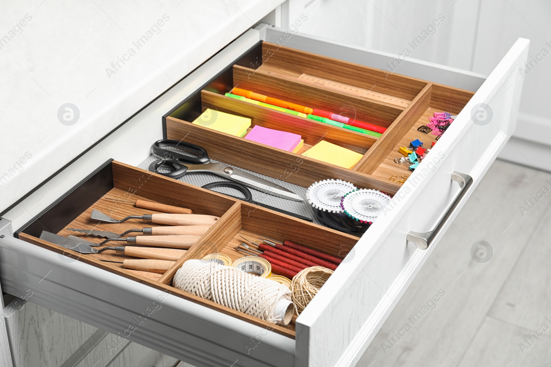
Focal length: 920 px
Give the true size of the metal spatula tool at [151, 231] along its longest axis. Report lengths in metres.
approximately 0.170 metres
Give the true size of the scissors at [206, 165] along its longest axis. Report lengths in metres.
approximately 0.210 metres
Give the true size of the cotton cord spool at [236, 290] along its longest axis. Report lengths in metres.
approximately 0.132 metres
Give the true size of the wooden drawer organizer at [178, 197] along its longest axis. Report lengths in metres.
approximately 0.379 metres
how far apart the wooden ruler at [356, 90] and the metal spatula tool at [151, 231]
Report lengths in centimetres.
approximately 43.9 centimetres
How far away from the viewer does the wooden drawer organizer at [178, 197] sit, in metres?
approximately 1.161 metres
